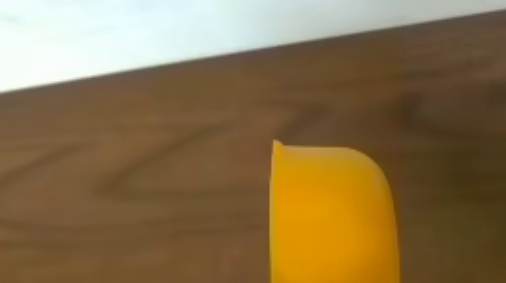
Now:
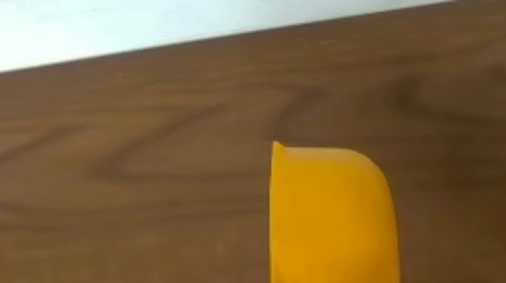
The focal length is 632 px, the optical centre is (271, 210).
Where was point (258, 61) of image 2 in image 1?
[261, 78]
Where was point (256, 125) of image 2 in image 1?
[260, 141]
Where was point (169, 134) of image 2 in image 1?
[174, 152]
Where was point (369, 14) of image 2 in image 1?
[371, 31]
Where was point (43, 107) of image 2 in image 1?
[49, 125]
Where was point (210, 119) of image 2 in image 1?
[214, 136]
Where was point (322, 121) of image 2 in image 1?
[325, 137]
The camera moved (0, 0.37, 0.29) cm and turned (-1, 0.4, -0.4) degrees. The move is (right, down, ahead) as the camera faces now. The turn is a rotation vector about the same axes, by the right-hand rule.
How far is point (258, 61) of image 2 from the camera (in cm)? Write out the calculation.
In image 1: (261, 78)
Lens distortion: small
Corrected for the turn = (261, 78) rotated by (1, -0.4, 0.4) degrees = (258, 66)
Parallax in y = 66 - 61 = 5 px, too small to triangulate
Depth by eye: about 50.3 cm
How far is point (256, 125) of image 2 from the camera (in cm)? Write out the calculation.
In image 1: (260, 141)
Lens distortion: small
Corrected for the turn = (260, 141) rotated by (1, -0.4, 0.4) degrees = (256, 130)
Parallax in y = 130 - 125 = 5 px, too small to triangulate
Depth by eye: about 48.0 cm
